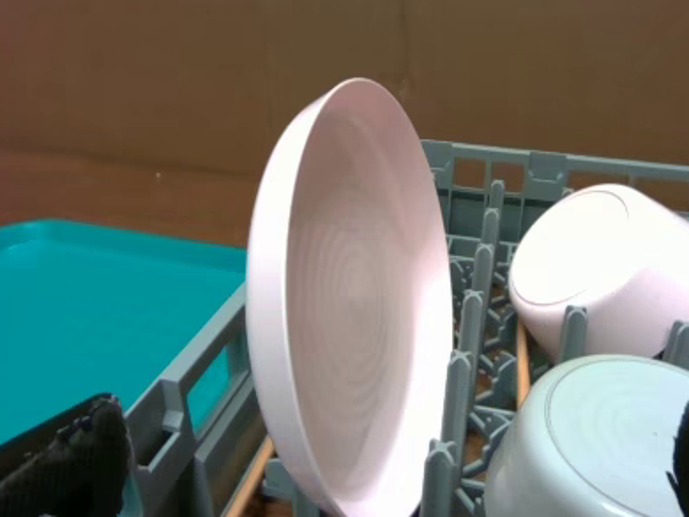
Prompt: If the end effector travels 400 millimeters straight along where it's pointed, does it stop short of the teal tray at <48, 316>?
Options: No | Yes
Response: No

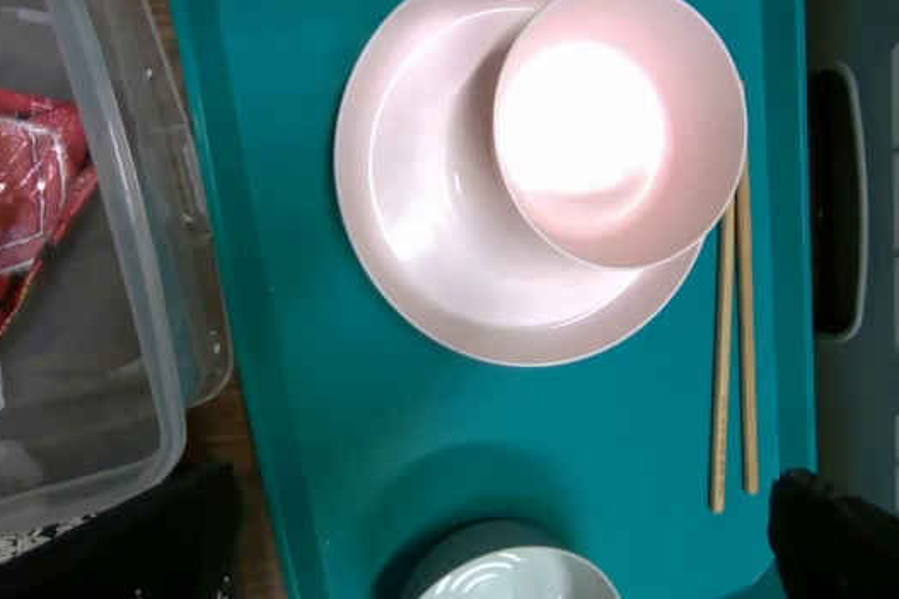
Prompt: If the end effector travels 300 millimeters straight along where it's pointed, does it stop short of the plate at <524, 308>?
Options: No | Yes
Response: No

